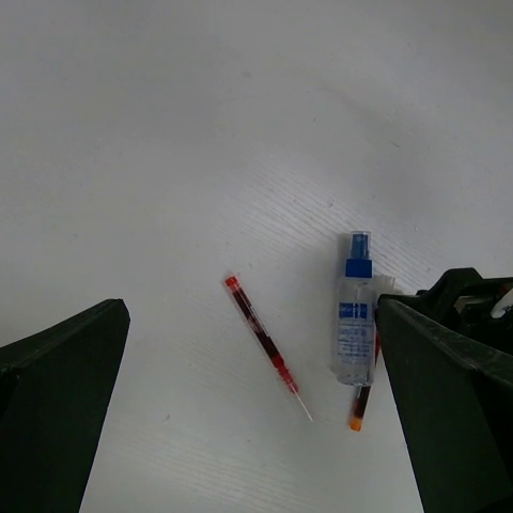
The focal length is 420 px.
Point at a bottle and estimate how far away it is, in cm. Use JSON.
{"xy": [354, 347], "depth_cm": 35.4}
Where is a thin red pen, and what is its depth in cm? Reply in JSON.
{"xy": [233, 283], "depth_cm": 34.4}
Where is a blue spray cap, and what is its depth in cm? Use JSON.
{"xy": [358, 264], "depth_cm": 35.5}
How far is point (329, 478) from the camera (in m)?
0.368
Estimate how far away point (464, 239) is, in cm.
40.8
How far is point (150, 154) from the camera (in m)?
0.331
